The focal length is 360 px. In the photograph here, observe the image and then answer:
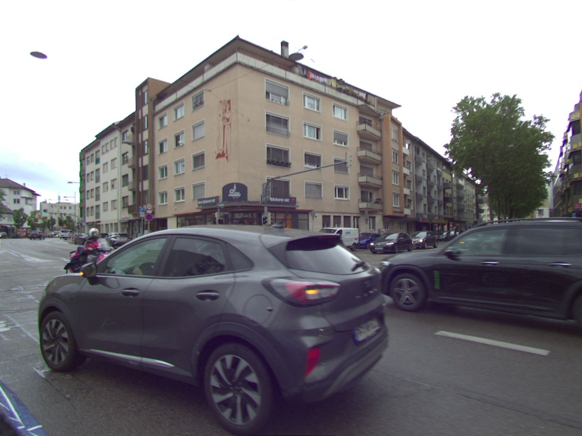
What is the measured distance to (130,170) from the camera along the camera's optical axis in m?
47.6

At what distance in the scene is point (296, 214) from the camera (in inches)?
1274

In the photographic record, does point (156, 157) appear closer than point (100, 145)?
Yes

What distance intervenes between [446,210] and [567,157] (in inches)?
1290

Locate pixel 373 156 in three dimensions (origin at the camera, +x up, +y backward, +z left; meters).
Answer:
(7.11, -43.36, -9.84)

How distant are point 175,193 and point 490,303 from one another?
35.5 metres

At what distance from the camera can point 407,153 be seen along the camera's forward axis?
54.0 m

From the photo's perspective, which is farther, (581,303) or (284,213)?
(284,213)

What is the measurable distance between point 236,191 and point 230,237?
12.8 ft

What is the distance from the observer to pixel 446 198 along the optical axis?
76.2 metres

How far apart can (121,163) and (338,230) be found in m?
32.0

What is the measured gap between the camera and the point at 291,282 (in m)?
2.83

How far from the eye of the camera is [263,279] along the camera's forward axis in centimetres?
279

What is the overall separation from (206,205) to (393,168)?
80.2 ft

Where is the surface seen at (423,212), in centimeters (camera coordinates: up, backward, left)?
(95, -6016, -2206)

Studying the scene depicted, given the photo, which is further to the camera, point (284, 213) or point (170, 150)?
point (170, 150)

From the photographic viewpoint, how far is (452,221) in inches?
3118

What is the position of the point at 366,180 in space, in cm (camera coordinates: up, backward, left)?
(433, -4262, -887)

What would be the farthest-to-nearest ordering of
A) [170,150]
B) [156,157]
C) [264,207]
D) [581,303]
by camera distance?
[156,157] > [170,150] > [264,207] > [581,303]

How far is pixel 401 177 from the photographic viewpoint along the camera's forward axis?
46776 millimetres

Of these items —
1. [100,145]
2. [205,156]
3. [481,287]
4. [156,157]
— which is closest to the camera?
[481,287]

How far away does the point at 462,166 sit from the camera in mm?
44250

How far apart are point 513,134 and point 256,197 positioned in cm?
3277
